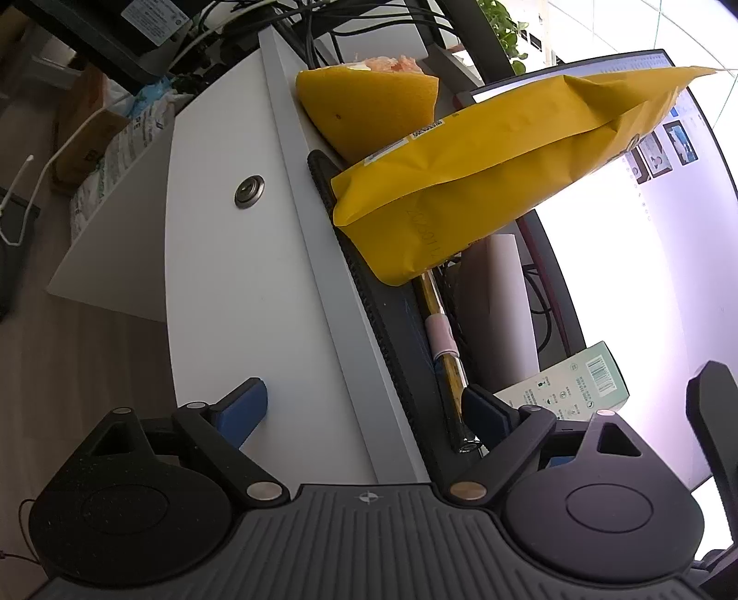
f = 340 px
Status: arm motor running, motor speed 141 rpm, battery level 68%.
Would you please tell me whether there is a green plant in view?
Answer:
Yes, some green leaves are visible near the top of the photo.
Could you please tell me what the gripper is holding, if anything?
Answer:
Nothing, it appears empty
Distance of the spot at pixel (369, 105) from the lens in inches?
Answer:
It's about 6.0 inches away.
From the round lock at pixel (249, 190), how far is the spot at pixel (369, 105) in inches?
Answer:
3.2 inches or so.
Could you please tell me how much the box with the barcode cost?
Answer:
I'm sorry, but I can't tell the box's price from this photo.
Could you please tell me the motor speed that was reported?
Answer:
The reported motor speed is 141 rpm.
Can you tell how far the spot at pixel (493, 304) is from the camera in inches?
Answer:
10.3 inches.
